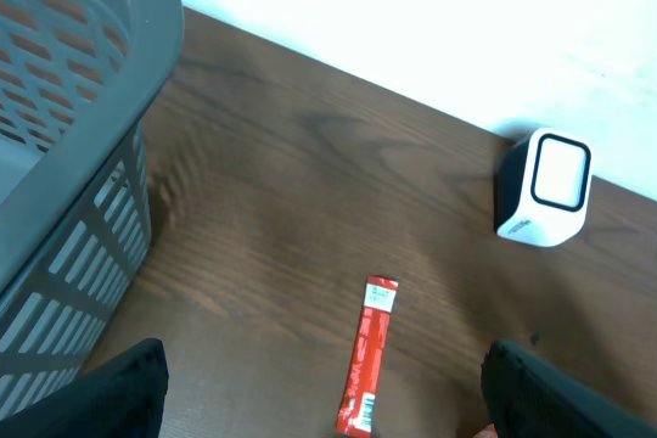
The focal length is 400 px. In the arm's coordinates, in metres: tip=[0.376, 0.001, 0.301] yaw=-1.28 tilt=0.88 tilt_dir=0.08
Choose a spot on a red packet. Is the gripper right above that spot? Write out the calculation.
Red packet: at (354, 415)
Going straight down, the gripper lands at: (238, 378)
Offset right in the picture ≈ 0.112 m
Offset up in the picture ≈ -0.031 m
Picture right, in the arm's axes = (cos(yaw), sin(yaw)) = (cos(-1.28), sin(-1.28)) = (0.287, -0.958)
Picture up, in the arm's axes = (-sin(yaw), cos(yaw)) = (0.958, 0.287)
Move = offset right * picture right + offset up * picture up = 0.112 * (0.287, -0.958) + (-0.031) * (0.958, 0.287) = (0.002, -0.116) m
New position = tip + move = (0.376, 0.001) + (0.002, -0.116) = (0.378, -0.115) m
Distance to move = sqrt(0.002^2 + (-0.116)^2) = 0.116 m
Lined up (within 0.02 m)? 0.116 >= 0.02, so no
